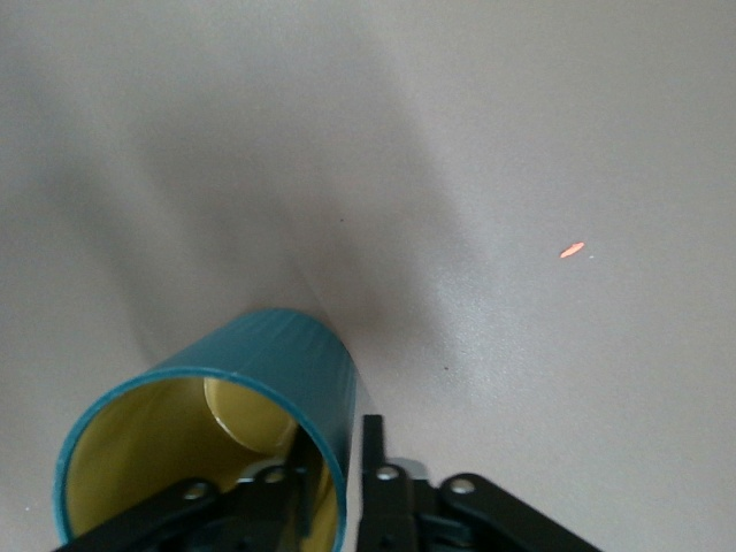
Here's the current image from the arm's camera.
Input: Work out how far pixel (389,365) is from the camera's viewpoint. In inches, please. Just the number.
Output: 7.9
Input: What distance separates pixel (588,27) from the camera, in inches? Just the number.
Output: 7.2
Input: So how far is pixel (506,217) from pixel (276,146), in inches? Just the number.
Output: 4.1
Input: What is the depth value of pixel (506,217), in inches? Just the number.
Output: 7.6
